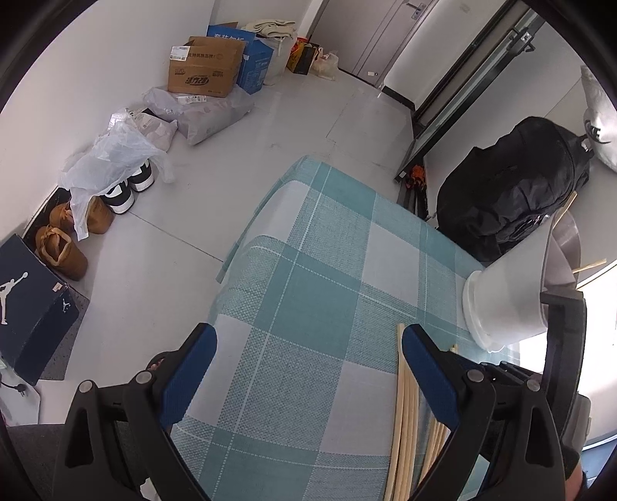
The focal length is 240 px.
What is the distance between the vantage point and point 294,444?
0.413ft

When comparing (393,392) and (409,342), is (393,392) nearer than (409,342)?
No

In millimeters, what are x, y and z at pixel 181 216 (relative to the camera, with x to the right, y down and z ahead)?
(-363, -136, 602)

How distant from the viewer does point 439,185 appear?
0.889 meters

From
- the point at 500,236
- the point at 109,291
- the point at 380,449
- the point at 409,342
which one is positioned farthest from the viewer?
the point at 109,291

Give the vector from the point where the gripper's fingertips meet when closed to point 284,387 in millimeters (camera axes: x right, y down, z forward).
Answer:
(-15, 48, 12)

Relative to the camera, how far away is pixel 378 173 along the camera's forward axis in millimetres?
1010

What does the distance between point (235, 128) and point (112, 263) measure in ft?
2.253

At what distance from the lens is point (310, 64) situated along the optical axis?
4.131 ft

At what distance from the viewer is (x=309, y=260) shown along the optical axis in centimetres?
19.1

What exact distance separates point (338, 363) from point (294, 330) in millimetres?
42

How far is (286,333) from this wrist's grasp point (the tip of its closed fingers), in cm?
3.5

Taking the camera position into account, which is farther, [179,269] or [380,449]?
[179,269]

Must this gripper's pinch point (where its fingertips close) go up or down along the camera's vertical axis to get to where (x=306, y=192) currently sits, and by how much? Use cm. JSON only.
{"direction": "up", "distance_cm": 10.3}

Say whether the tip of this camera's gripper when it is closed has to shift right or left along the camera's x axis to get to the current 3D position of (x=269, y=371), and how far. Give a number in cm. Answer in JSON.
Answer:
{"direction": "left", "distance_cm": 2.5}

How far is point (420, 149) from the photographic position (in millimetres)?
856

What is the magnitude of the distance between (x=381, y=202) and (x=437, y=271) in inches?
4.16

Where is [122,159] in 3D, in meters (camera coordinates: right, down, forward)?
(-0.503, -0.282, 0.451)

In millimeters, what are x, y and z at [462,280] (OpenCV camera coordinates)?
(203, 22, 266)

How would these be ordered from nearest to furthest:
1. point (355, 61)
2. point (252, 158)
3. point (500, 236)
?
point (500, 236)
point (252, 158)
point (355, 61)

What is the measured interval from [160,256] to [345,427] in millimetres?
593

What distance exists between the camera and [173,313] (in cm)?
50.4

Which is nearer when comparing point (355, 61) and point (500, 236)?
point (500, 236)

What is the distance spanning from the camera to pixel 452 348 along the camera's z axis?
0.206 meters

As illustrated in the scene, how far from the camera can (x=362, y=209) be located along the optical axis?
0.798 ft

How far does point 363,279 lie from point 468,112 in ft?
4.034

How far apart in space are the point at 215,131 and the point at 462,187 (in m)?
0.849
